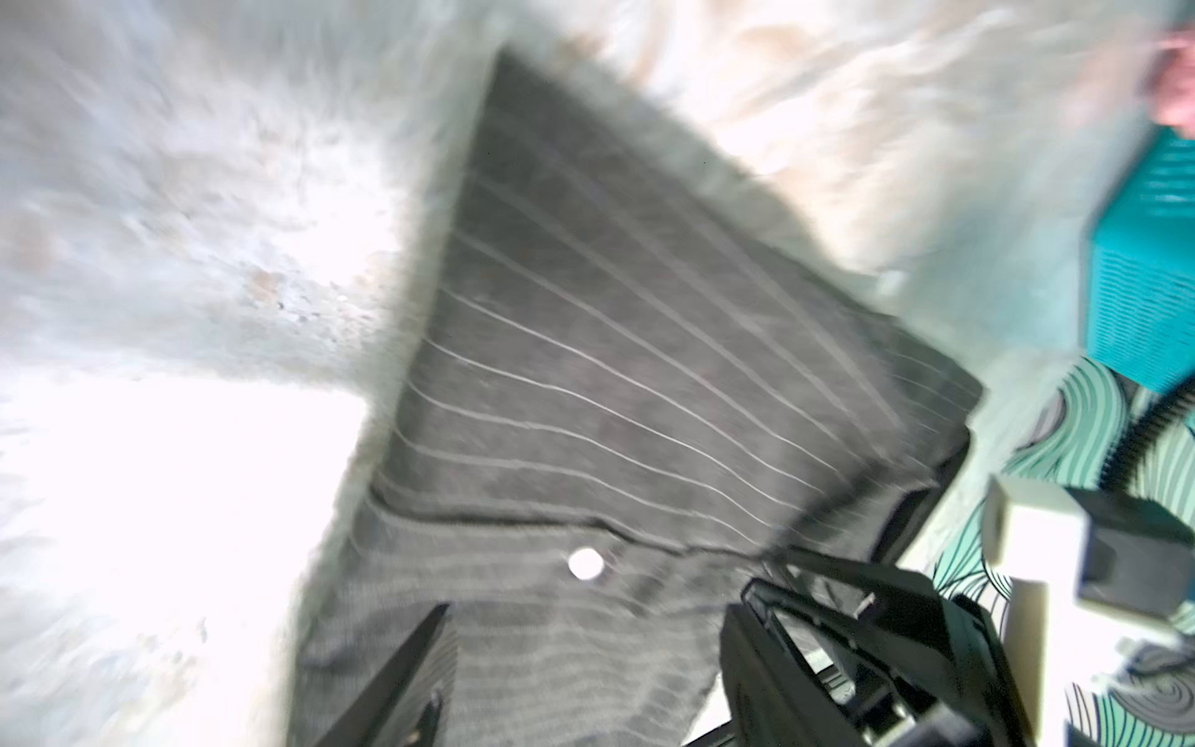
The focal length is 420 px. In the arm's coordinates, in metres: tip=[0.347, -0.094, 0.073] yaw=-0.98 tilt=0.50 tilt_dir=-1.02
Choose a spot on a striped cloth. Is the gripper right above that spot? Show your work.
Striped cloth: pixel (657, 406)
Where the gripper would land: (508, 484)
Offset right in the image: about 0.057 m
Offset up in the image: about 0.013 m
Image right, in the arm's axes = (cos(yaw), sin(yaw)) = (cos(-0.98), sin(-0.98)) = (0.557, -0.830)
Image up, in the arm's axes = (-sin(yaw), cos(yaw)) = (0.830, 0.557)
Move = offset right * image right + offset up * image up = 0.057 * (0.557, -0.830) + 0.013 * (0.830, 0.557) = (0.043, -0.040) m
Goal = tip + move = (0.347, -0.094) + (0.043, -0.040) = (0.390, -0.134) m
Distance to move = sqrt(0.043^2 + (-0.040)^2) = 0.059 m
Lined up (within 0.02 m)? 0.059 >= 0.02, so no
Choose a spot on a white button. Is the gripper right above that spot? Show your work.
White button: pixel (587, 564)
Where the gripper would land: (508, 484)
Offset right in the image: about 0.026 m
Offset up in the image: about -0.044 m
Image right, in the arm's axes = (cos(yaw), sin(yaw)) = (cos(-0.98), sin(-0.98)) = (0.557, -0.830)
Image up, in the arm's axes = (-sin(yaw), cos(yaw)) = (0.830, 0.557)
Move = offset right * image right + offset up * image up = 0.026 * (0.557, -0.830) + (-0.044) * (0.830, 0.557) = (-0.022, -0.046) m
Goal = tip + move = (0.347, -0.094) + (-0.022, -0.046) = (0.325, -0.140) m
Distance to move = sqrt((-0.022)^2 + (-0.046)^2) = 0.051 m
Lined up (within 0.02 m)? 0.051 >= 0.02, so no
